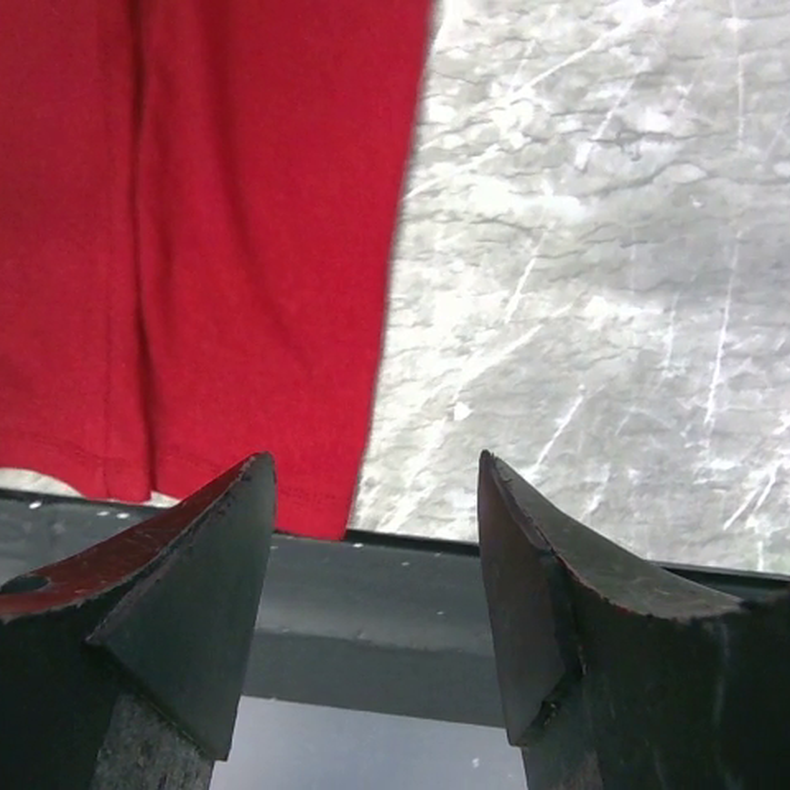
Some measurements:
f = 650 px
Moving straight along its axis, the tool tip reaches the level of the red cloth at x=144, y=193 after 6.7 inches.
The lateral correction needed for the red cloth is to the left.
